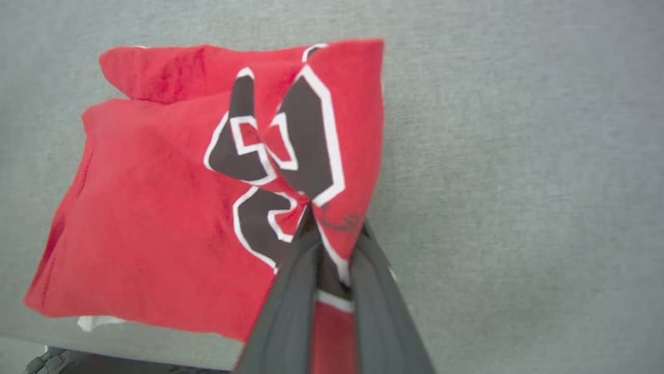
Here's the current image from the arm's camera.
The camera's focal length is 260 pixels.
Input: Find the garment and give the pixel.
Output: (155, 223)
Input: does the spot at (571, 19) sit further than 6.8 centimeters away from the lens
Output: Yes.
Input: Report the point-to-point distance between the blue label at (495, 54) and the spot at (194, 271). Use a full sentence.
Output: I can't find the blue label in this picture.
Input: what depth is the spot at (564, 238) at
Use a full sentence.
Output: The spot at (564, 238) has a depth from the camera of 13.8 centimeters.
